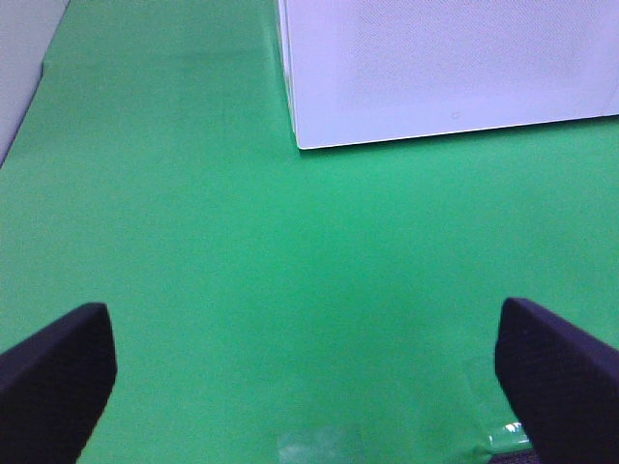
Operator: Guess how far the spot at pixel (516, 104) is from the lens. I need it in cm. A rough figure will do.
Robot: 54 cm
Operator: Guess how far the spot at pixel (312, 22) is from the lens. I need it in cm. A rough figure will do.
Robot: 43 cm
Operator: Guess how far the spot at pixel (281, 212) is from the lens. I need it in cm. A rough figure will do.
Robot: 50 cm
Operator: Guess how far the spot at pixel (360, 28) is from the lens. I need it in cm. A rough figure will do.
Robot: 45 cm
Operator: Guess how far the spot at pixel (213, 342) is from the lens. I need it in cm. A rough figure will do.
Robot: 40 cm
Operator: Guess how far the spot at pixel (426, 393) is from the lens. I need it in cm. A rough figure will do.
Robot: 36 cm
